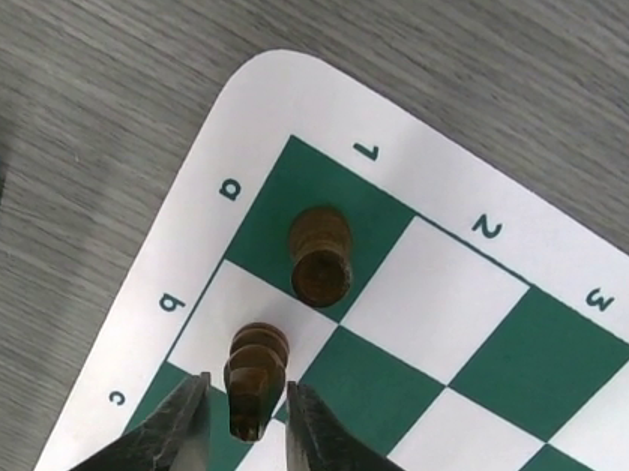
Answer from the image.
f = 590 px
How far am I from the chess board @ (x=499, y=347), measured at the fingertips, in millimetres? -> 72 millimetres.
